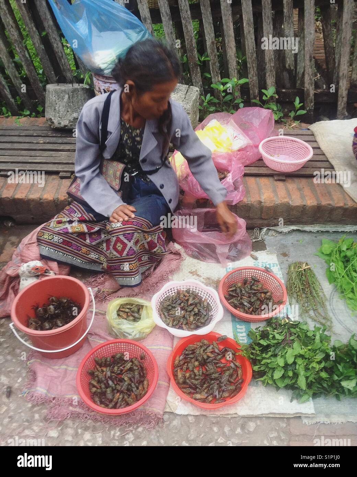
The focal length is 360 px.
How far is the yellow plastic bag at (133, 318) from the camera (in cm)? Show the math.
Edges: (106, 318), (153, 318)
Physical span ≈ 31.8 cm
Apparent span = 153 - 106 = 47 px
Distance from the camera = focal length * physical span / apparent span = 360 * 31.8 / 47 = 243.6 cm
